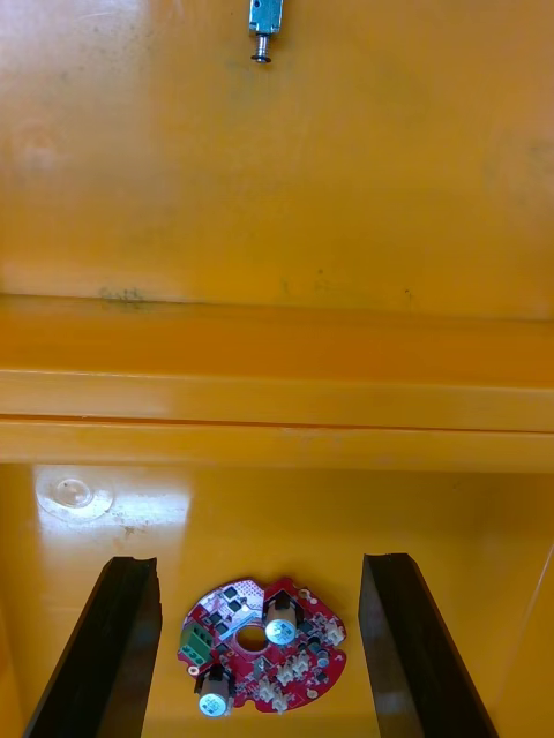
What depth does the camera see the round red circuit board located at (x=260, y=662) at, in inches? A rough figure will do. I'd say 10in.
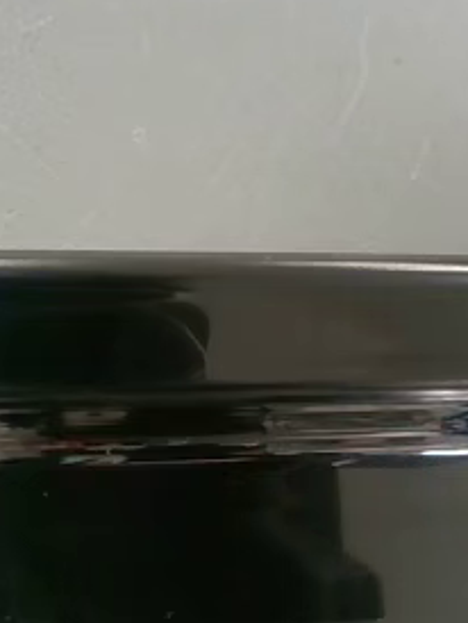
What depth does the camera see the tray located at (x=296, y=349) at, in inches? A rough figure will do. I'd say 3in.
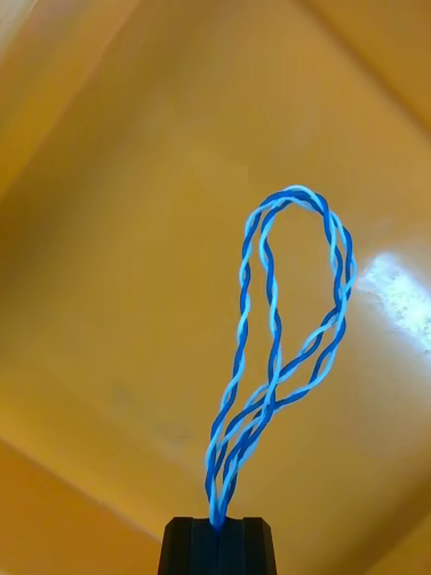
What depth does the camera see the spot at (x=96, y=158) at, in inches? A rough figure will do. I'd say 9in.
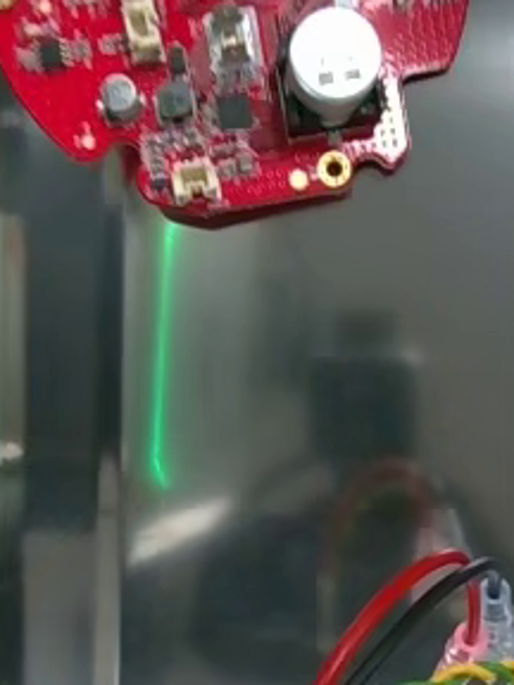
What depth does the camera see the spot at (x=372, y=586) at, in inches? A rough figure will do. I'd say 7in.
